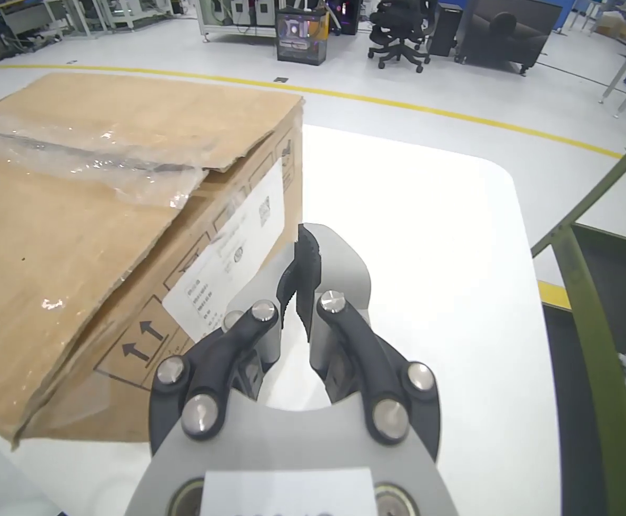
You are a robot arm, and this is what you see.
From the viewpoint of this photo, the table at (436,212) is 353 millimetres away.
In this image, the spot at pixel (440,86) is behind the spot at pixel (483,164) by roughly 1740 millimetres.
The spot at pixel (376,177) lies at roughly 393 millimetres from the camera.
